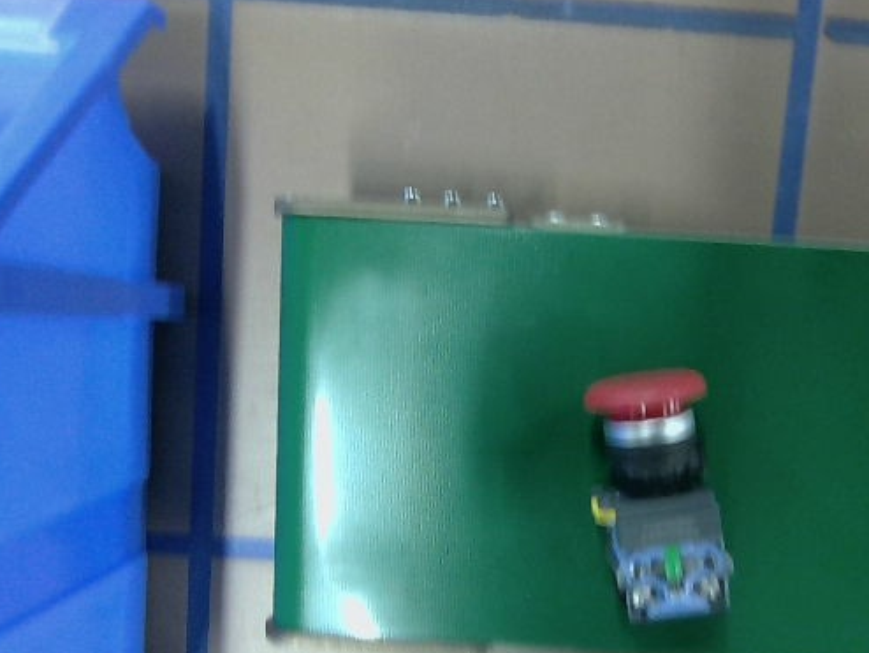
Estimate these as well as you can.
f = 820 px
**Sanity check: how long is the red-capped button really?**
1.6 inches

